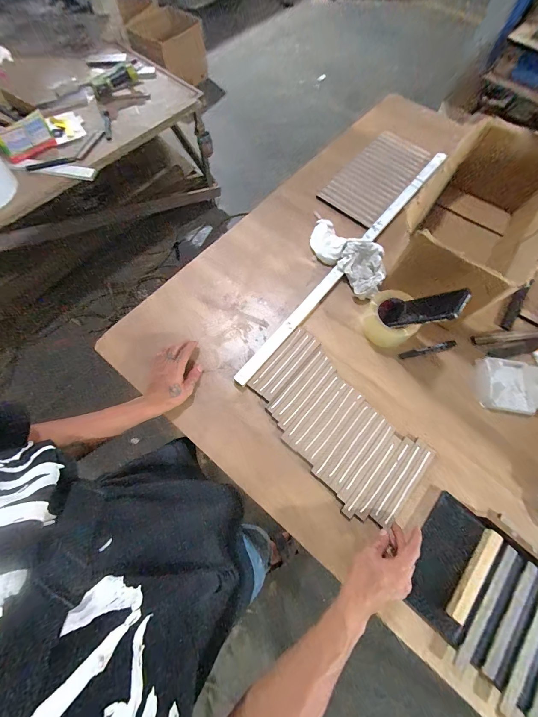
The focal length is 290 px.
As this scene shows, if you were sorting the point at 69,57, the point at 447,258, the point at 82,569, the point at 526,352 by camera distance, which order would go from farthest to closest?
the point at 69,57 > the point at 526,352 > the point at 447,258 > the point at 82,569

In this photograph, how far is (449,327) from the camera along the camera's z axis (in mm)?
631

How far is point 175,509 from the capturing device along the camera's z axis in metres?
0.375

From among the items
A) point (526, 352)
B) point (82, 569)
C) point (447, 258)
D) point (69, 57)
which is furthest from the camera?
point (69, 57)

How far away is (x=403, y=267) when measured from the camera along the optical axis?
1.973 feet

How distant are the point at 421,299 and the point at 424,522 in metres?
0.418

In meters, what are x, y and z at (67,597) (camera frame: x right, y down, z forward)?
(-0.130, 0.154, 0.187)

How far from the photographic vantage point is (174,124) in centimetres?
133.2

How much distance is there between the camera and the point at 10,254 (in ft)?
4.203

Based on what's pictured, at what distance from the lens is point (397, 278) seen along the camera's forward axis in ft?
2.038

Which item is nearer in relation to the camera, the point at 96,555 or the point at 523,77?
the point at 96,555

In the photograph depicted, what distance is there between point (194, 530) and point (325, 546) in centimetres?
24.7

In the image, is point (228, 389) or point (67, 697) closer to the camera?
point (67, 697)

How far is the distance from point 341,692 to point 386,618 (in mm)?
1050

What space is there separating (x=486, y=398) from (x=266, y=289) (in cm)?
52.6

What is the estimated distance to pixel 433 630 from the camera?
1.515 feet

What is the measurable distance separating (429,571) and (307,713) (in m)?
0.287

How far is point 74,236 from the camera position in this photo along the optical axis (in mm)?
1408

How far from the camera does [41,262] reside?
1.414m

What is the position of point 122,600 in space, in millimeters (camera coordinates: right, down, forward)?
(-107, 178, 213)

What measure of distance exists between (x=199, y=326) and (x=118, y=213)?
1.287 meters

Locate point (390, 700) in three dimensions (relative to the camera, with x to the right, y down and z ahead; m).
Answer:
(0.449, 1.267, 1.077)
